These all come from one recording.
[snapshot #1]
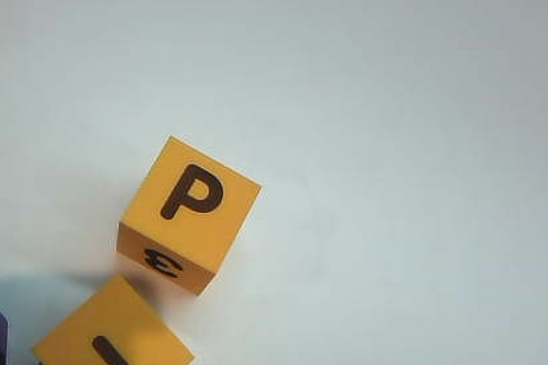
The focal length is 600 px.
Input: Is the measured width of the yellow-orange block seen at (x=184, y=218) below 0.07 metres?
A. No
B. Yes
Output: B
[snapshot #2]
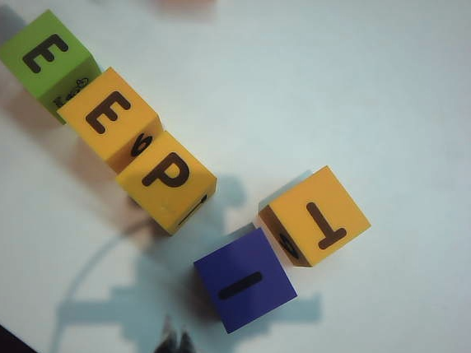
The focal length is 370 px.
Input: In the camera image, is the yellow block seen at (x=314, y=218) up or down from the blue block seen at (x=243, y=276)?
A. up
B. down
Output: A
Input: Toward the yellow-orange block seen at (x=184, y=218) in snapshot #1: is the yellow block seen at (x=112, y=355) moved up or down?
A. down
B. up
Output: B
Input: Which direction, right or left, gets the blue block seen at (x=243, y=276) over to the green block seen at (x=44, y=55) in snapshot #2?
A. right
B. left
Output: B
